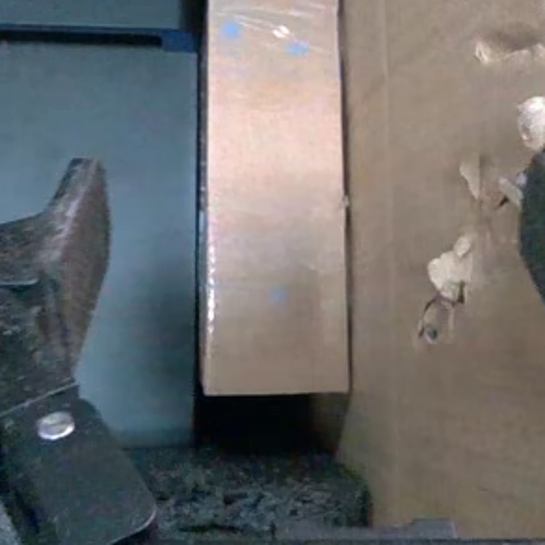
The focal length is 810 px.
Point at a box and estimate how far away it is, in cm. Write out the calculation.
Pixel: (272, 335)
Edge pixels: (203, 163), (341, 163)
Apparent size = 341 − 203 = 138 px
Physical size ≈ 5.5 cm
Depth = focal length × physical size ÷ apparent size = 810 × 5.5 ÷ 138 = 32.3 cm
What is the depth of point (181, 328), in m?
0.359
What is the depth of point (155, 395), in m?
0.355
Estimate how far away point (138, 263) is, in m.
0.359
